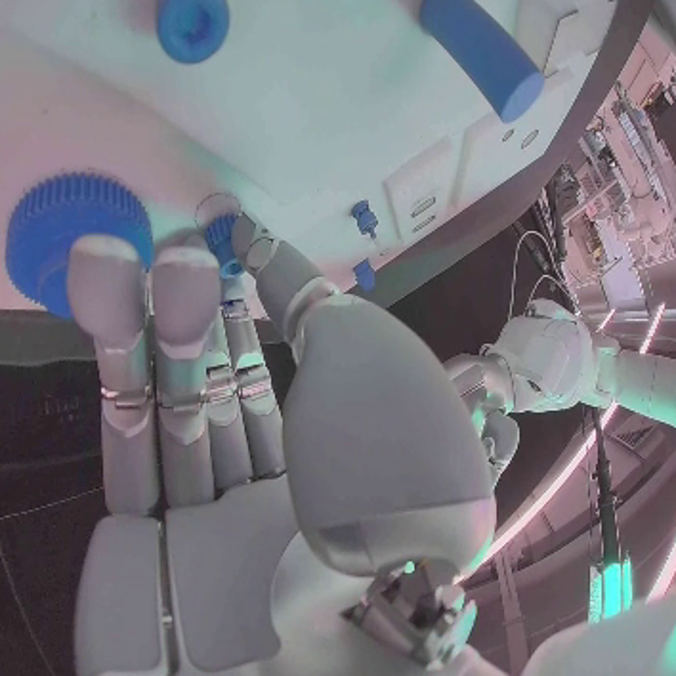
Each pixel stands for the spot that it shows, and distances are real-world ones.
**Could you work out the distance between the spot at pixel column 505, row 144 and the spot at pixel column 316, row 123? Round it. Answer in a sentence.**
The distance is about 18 centimetres.

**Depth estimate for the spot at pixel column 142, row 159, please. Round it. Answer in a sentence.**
Its depth is about 6 centimetres.

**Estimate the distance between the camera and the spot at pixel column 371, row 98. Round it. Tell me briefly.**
Approximately 8 centimetres.

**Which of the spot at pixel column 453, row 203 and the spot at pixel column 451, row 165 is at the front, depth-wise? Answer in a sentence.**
The spot at pixel column 451, row 165 is closest.

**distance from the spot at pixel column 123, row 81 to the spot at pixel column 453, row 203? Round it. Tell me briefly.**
Roughly 28 centimetres.

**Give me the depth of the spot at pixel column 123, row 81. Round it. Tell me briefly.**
Approximately 3 centimetres.

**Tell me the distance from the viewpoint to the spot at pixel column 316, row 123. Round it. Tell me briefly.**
Looks like 8 centimetres.

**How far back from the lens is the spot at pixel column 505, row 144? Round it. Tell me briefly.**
About 17 centimetres from the camera.

